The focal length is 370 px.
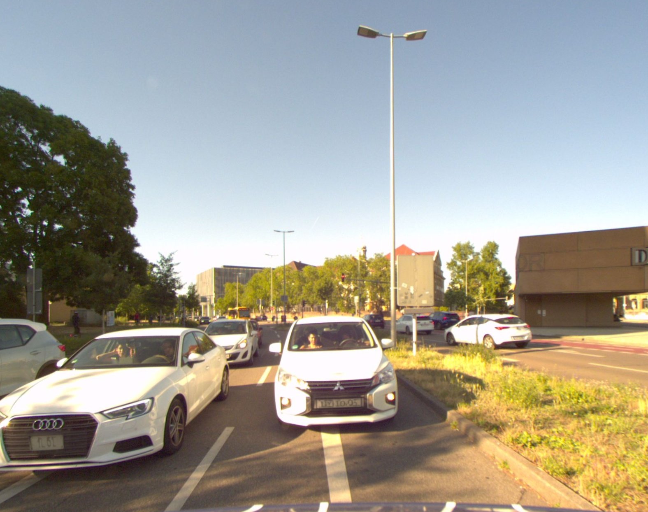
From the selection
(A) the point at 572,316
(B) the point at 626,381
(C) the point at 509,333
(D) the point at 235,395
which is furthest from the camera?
(A) the point at 572,316

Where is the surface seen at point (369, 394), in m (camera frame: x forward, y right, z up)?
(4.43, 0.57, -1.71)

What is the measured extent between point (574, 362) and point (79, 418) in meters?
13.1

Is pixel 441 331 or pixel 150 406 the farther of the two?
pixel 441 331

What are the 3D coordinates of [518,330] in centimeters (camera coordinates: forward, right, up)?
(1418, 754, -293)

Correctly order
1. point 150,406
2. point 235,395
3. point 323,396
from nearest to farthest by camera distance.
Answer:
point 150,406 → point 323,396 → point 235,395

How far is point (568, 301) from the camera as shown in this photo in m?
31.9

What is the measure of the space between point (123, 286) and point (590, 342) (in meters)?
25.1

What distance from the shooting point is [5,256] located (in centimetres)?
2674

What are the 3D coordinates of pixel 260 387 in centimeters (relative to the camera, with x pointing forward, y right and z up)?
(827, -146, -304)

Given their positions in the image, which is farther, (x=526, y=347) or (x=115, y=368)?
(x=526, y=347)

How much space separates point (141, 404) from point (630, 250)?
113 ft

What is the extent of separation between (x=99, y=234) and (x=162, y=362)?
29.5 m

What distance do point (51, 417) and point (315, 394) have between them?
2.68m

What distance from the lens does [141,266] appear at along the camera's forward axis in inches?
1357

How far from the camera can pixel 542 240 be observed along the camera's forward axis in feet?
100

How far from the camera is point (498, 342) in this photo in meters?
14.5

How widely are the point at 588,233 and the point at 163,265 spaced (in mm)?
34703

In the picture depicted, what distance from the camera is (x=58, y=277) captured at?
28354 millimetres

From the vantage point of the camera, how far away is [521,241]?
102 feet

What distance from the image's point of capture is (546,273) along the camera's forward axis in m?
30.0

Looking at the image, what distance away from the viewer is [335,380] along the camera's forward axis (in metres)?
4.48

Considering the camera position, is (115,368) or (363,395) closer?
(363,395)
